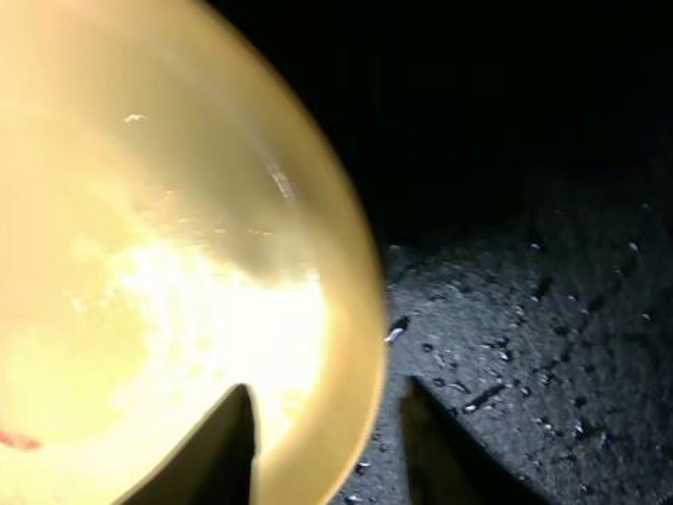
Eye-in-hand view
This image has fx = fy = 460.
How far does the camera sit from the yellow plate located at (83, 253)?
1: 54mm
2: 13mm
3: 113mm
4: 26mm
3: 113mm
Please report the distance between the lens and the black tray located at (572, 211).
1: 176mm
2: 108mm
2: 108mm
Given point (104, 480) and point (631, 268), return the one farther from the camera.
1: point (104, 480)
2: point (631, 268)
1: point (104, 480)
